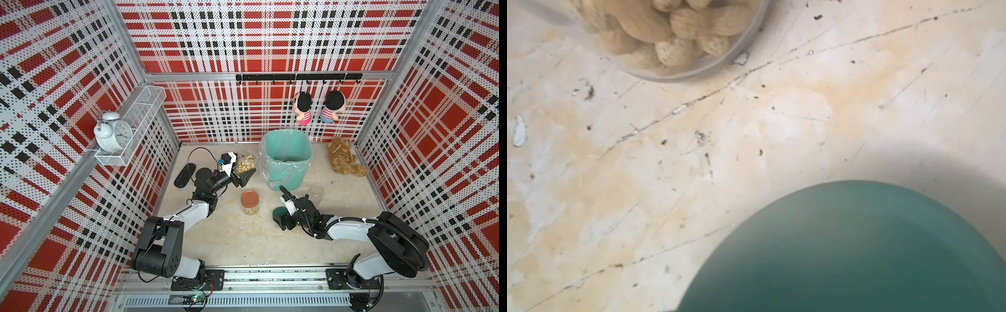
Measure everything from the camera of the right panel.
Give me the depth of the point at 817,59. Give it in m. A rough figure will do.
approximately 0.16 m
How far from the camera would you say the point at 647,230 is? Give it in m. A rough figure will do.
approximately 0.17 m
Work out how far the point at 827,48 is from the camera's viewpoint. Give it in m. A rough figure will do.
approximately 0.16 m
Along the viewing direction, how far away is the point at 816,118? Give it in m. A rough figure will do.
approximately 0.15 m
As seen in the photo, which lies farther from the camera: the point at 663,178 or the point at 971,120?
the point at 663,178
